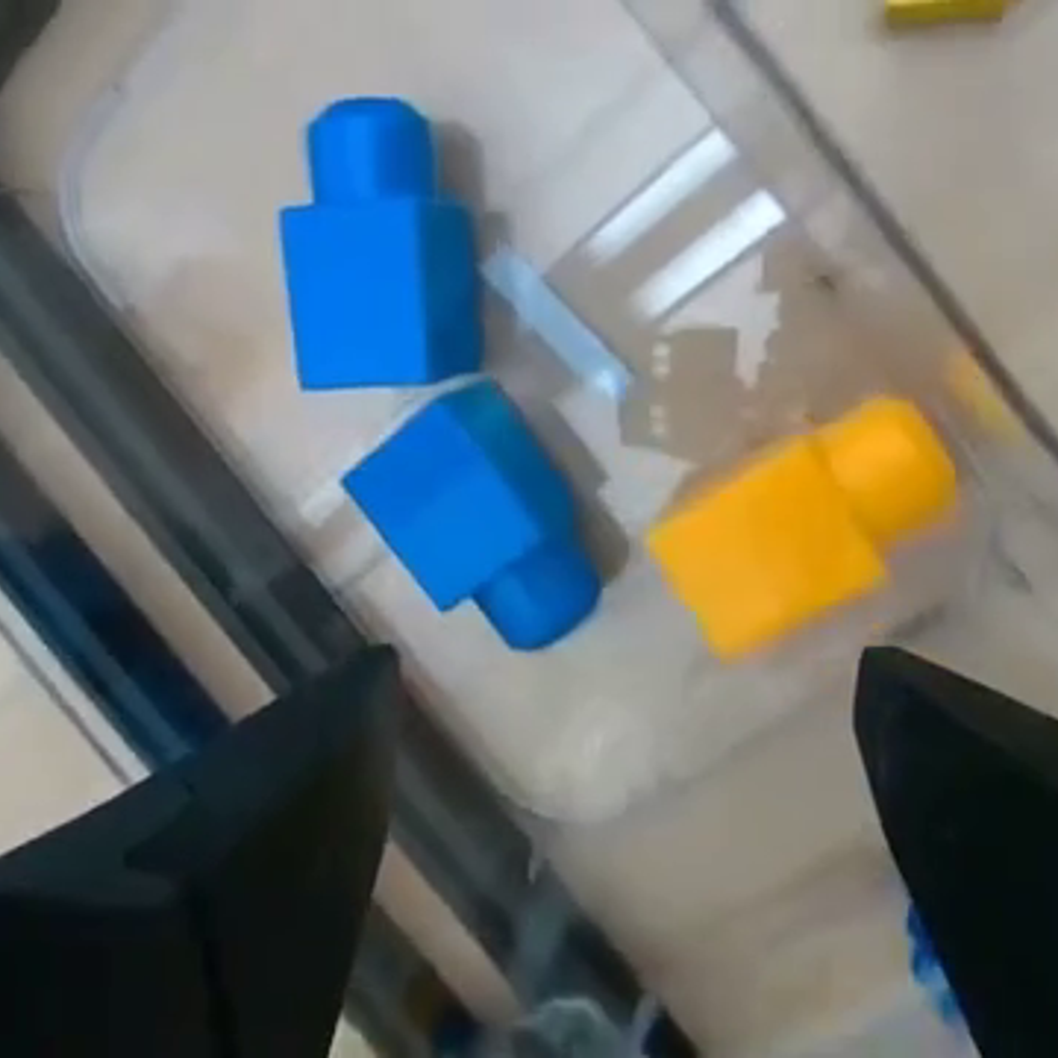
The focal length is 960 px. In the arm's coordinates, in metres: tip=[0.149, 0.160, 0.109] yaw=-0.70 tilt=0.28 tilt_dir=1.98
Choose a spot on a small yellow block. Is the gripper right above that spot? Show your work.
Small yellow block: at (762, 548)
Where the gripper would land: (698, 537)
Error right in the image: about 0.013 m
Error up in the image: about -0.002 m
Image right, in the arm's axes = (cos(yaw), sin(yaw)) = (cos(-0.70), sin(-0.70)) = (0.765, -0.644)
Image up, in the arm's axes = (-sin(yaw), cos(yaw)) = (0.644, 0.765)
Move = error right * image right + error up * image up = 0.013 * (0.765, -0.644) + (-0.002) * (0.644, 0.765) = (0.009, -0.010) m
Target = tip + move = (0.149, 0.160) + (0.009, -0.010) = (0.158, 0.150) m
Length of the move = sqrt(0.009^2 + (-0.010)^2) = 0.013 m
Lined up (within 0.02 m)? 0.013 < 0.02, so yes
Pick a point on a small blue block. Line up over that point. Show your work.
Small blue block: at (462, 495)
Where the gripper would land: (698, 537)
Error right in the image: about -0.050 m
Error up in the image: about 0.006 m
Image right, in the arm's axes = (cos(yaw), sin(yaw)) = (cos(-0.70), sin(-0.70)) = (0.765, -0.644)
Image up, in the arm's axes = (-sin(yaw), cos(yaw)) = (0.644, 0.765)
Move = error right * image right + error up * image up = -0.050 * (0.765, -0.644) + 0.006 * (0.644, 0.765) = (-0.034, 0.037) m
Target = tip + move = (0.149, 0.160) + (-0.034, 0.037) = (0.115, 0.197) m
Length of the move = sqrt((-0.034)^2 + 0.037^2) = 0.050 m
Lined up before the move (within 0.02 m)? 0.050 >= 0.02, so no
